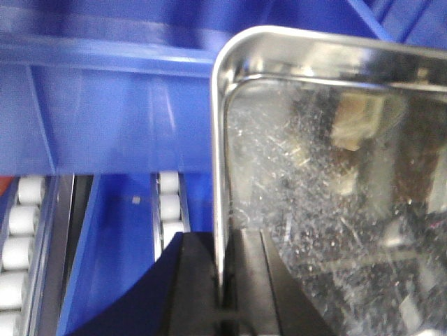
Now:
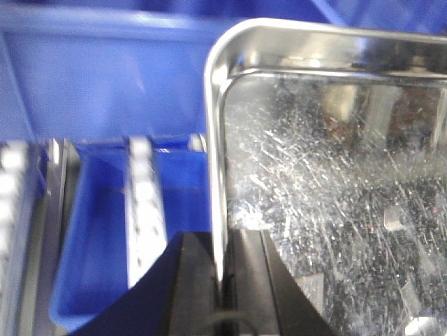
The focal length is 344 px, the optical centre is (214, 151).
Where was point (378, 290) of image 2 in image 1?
[377, 298]
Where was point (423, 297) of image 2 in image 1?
[422, 305]
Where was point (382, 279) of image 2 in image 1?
[381, 287]
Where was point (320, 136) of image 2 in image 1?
[321, 143]
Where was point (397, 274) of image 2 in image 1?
[396, 282]
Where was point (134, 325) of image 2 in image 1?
on the gripper
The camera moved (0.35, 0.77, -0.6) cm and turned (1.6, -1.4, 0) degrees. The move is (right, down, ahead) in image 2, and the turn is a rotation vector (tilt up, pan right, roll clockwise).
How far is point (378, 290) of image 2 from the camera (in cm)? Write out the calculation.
Match in image 1: (377, 298)
Lens distortion: small
Corrected for the turn = (377, 298) rotated by (-1.6, 1.4, 0) degrees = (390, 311)
Parallax in y = 311 - 290 = 21 px
Pixels from centre = 311 - 151 = 160 px
Depth = (focal length * move down - pixels from centre * move ahead) / parallax = (344 * 0.77 - 160 * (-0.6)) / 21 = (264.88 - (-96)) / 21 = 360.88 / 21 = 17.2 cm
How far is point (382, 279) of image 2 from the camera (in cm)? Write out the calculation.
Match in image 1: (381, 287)
Lens distortion: small
Corrected for the turn = (381, 287) rotated by (-1.6, 1.4, 0) degrees = (394, 300)
Parallax in y = 300 - 279 = 21 px
Pixels from centre = 300 - 151 = 149 px
Depth = (focal length * move down - pixels from centre * move ahead) / parallax = (344 * 0.77 - 149 * (-0.6)) / 21 = (264.88 - (-89.4)) / 21 = 354.28 / 21 = 16.9 cm
